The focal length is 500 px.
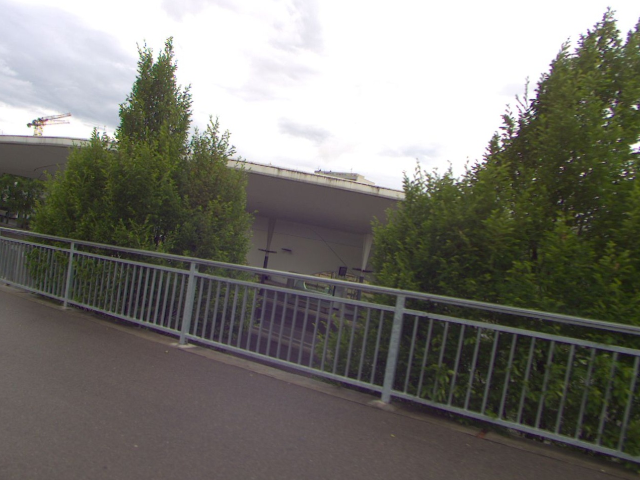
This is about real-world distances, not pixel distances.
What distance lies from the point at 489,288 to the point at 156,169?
15.7 ft

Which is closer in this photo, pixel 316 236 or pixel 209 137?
pixel 209 137

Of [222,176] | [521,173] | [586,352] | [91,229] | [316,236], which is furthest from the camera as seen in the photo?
[316,236]

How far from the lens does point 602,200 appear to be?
4.56m

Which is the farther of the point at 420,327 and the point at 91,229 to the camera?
the point at 91,229

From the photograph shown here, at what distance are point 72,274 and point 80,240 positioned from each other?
494 millimetres

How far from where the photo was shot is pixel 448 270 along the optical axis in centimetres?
460

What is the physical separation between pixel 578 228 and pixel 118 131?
628cm

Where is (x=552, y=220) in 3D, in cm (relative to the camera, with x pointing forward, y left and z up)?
(445, -196, 15)

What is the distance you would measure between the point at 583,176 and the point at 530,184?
0.56 metres

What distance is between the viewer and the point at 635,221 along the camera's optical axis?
158 inches

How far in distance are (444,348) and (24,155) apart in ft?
70.5

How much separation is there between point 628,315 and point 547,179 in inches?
54.6

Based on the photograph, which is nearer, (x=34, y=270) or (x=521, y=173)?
(x=521, y=173)

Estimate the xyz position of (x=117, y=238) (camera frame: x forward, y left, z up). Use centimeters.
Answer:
(658, 278, 2)

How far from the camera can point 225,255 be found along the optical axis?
22.9ft

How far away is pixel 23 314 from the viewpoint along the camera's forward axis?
20.4 ft

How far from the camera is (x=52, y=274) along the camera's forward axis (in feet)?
23.7

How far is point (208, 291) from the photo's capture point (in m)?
6.79

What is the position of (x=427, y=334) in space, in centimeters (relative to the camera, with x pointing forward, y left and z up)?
(474, -99, -85)

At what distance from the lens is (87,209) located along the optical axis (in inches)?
275

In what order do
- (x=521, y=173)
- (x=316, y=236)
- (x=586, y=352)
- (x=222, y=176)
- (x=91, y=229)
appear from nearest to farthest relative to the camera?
(x=586, y=352), (x=521, y=173), (x=91, y=229), (x=222, y=176), (x=316, y=236)

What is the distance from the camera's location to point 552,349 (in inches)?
156
